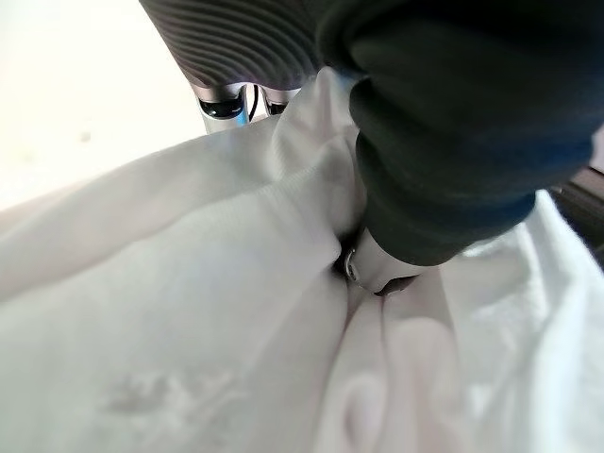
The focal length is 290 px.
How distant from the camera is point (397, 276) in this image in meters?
0.09

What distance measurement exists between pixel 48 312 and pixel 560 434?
0.570 ft

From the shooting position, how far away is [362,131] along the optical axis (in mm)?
61

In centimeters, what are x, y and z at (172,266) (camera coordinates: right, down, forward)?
(-4.7, 0.9, 10.2)

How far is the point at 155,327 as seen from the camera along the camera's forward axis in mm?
98

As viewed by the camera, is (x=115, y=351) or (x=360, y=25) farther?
(x=115, y=351)

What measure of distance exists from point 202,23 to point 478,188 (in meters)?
0.09

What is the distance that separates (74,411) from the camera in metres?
0.09

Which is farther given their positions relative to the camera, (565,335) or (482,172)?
(565,335)

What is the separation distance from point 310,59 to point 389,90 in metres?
0.05

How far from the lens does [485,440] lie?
0.09 meters

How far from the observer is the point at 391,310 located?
9.0 cm

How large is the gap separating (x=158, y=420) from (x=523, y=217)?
11.1 cm

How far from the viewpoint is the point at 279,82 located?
0.10 metres

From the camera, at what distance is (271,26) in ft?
0.26

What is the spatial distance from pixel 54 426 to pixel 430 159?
0.13m

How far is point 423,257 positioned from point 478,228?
0.045ft

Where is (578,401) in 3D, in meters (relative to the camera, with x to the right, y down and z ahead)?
(0.082, 0.048, 0.088)

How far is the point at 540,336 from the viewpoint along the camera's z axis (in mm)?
92

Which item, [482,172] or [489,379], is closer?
[482,172]

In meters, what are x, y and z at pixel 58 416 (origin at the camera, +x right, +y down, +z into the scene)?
(-0.078, 0.055, 0.091)
